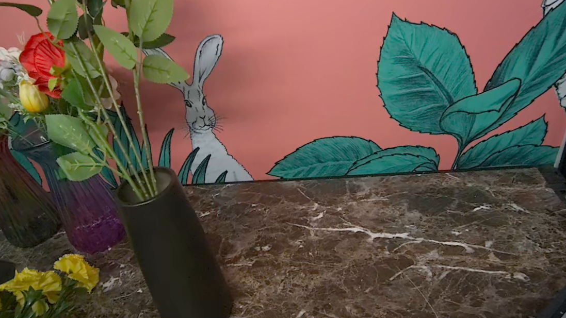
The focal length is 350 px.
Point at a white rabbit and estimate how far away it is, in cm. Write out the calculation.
Pixel: (201, 118)
Endpoints: (195, 54), (221, 174)
Span in the image = sqrt((221 - 195)**2 + (174 - 54)**2) = 123 px
Physical span ~ 24.9 cm
Depth = focal length * physical span / span in the image = 350 * 24.9 / 123 = 70.9 cm
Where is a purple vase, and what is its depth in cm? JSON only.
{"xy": [84, 200], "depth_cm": 60.2}
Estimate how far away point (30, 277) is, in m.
0.530
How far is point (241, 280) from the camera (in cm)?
52.7
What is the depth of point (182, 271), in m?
0.401
